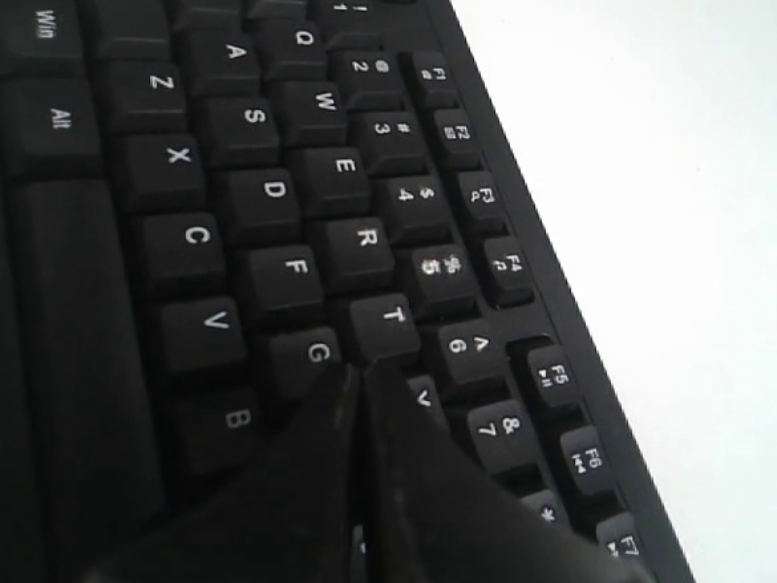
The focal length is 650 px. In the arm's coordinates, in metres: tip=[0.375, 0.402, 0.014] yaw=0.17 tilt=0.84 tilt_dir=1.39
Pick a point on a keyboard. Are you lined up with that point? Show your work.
Keyboard: pixel (241, 181)
Where the gripper would land, going straight down: (346, 450)
Error right in the image ≈ -0.025 m
Error up in the image ≈ 0.055 m
Image right, in the arm's axes = (cos(yaw), sin(yaw)) = (cos(0.17), sin(0.17)) = (0.986, 0.169)
Image up, in the arm's axes = (-sin(yaw), cos(yaw)) = (-0.169, 0.986)
Move = error right * image right + error up * image up = -0.025 * (0.986, 0.169) + 0.055 * (-0.169, 0.986) = (-0.034, 0.050) m
Target = tip + move = (0.375, 0.402) + (-0.034, 0.050) = (0.341, 0.452) m
Length of the move = sqrt((-0.034)^2 + 0.050^2) = 0.060 m
Lined up (within 0.02 m)? 0.060 >= 0.02, so no
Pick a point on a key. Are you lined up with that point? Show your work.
Key: pixel (49, 134)
Where the gripper would land, going straight down: (346, 450)
Error right in the image ≈ -0.062 m
Error up in the image ≈ 0.056 m
Image right, in the arm's axes = (cos(yaw), sin(yaw)) = (cos(0.17), sin(0.17)) = (0.986, 0.169)
Image up, in the arm's axes = (-sin(yaw), cos(yaw)) = (-0.169, 0.986)
Move = error right * image right + error up * image up = -0.062 * (0.986, 0.169) + 0.056 * (-0.169, 0.986) = (-0.071, 0.045) m
Target = tip + move = (0.375, 0.402) + (-0.071, 0.045) = (0.304, 0.447) m
Length of the move = sqrt((-0.071)^2 + 0.045^2) = 0.084 m
Lined up (within 0.02 m)? 0.084 >= 0.02, so no
